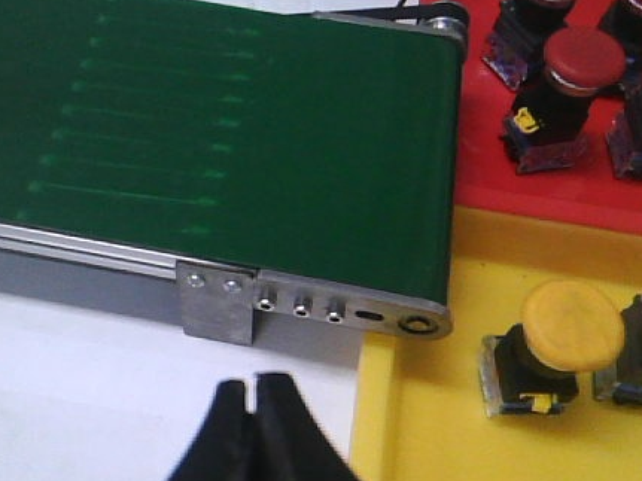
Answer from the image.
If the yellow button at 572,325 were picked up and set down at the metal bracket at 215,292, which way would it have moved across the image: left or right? left
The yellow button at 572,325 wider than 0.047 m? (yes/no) no
